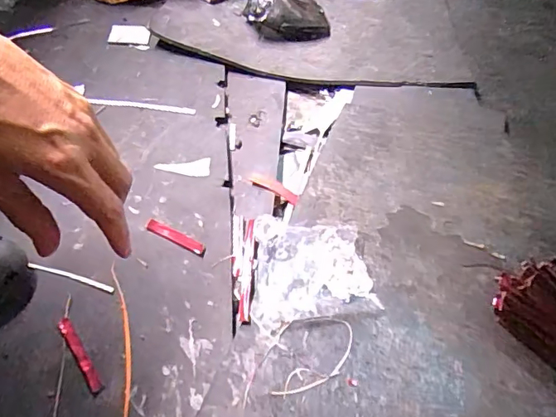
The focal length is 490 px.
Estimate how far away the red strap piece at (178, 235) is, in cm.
62.2
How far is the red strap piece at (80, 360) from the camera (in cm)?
53.3
